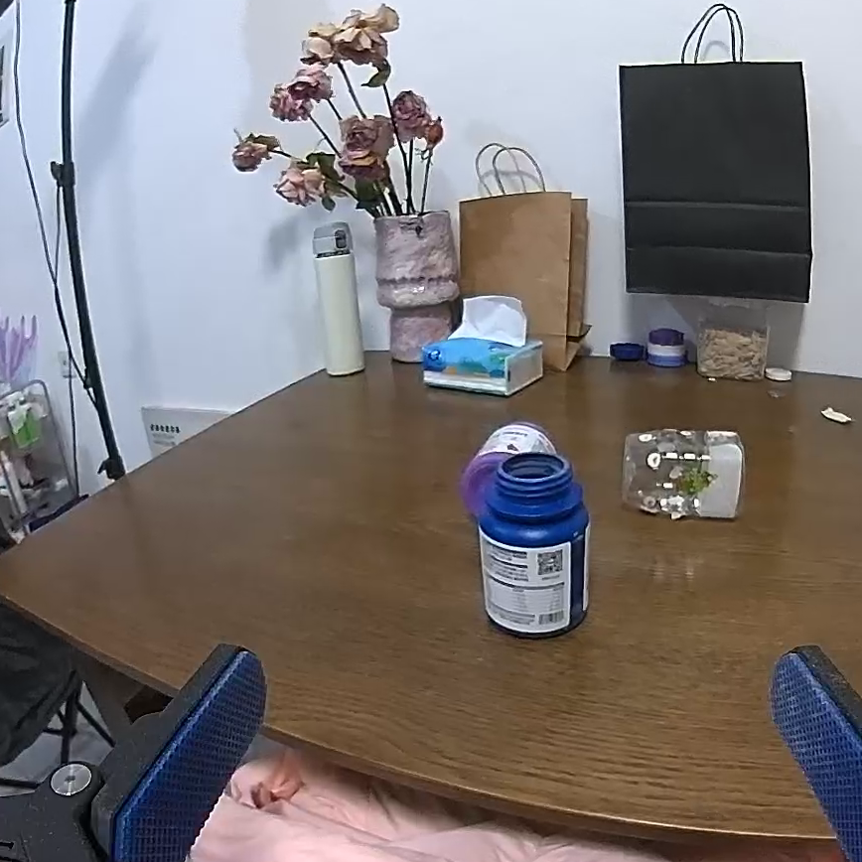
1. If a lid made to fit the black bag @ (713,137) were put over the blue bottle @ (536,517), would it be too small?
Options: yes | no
no
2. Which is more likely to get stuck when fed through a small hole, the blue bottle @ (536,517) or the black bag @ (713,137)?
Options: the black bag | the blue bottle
the black bag
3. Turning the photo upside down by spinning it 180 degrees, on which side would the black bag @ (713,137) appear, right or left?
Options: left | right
left
